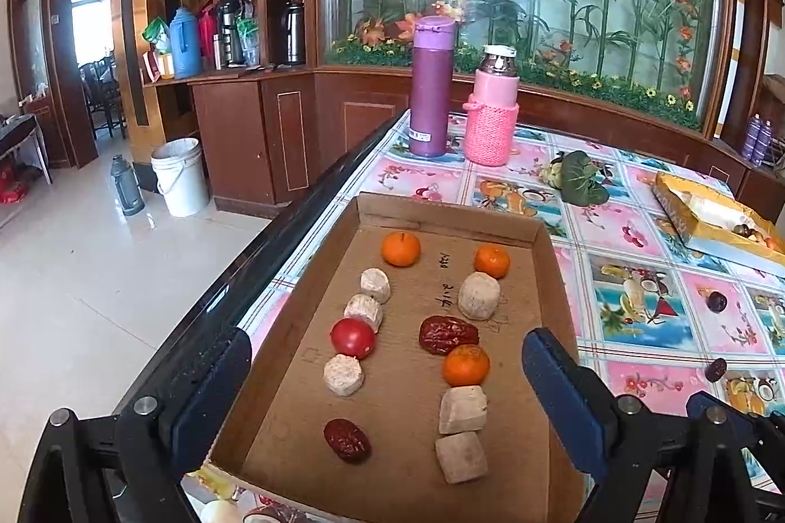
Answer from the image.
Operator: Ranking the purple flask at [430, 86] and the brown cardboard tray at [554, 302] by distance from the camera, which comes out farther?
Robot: the purple flask
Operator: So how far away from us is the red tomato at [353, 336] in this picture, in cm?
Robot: 23.5 centimetres
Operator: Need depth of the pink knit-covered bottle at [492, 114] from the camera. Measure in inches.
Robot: 18.9 inches
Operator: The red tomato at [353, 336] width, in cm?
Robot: 3.3 centimetres
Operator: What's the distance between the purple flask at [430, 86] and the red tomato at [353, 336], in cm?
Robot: 39.6 centimetres
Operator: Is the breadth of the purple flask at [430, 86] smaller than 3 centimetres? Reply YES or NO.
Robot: NO
